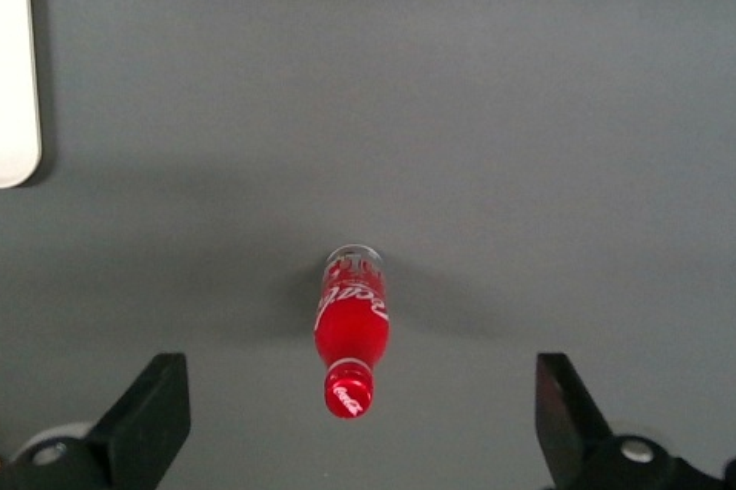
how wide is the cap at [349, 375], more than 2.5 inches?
nope
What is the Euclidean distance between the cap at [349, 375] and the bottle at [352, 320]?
About 2.0 inches.
